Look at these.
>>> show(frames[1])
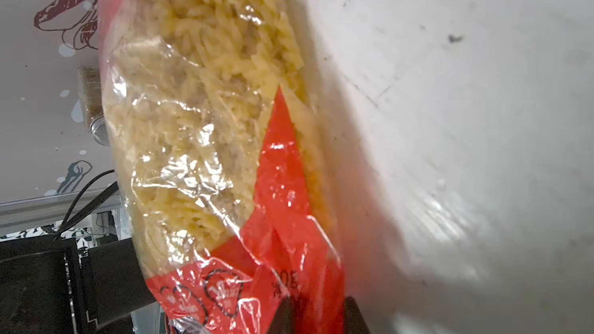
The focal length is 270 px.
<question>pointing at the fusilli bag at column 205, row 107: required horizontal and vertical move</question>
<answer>Left 40 mm, then up 58 mm.</answer>
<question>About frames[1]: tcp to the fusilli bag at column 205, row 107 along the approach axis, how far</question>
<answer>34 mm.</answer>
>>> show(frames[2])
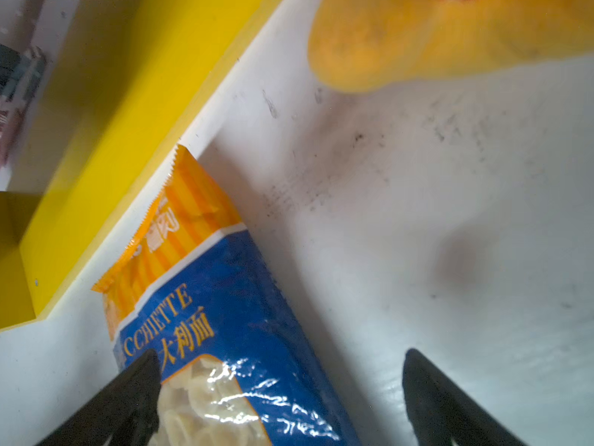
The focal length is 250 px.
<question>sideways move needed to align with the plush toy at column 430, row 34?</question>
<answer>Right 44 mm.</answer>
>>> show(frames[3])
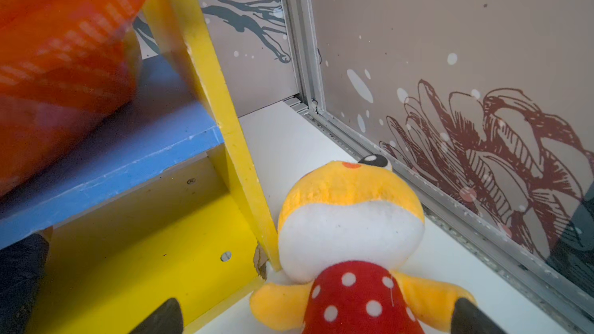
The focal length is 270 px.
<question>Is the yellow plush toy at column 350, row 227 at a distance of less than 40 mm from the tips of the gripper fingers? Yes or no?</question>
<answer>No.</answer>
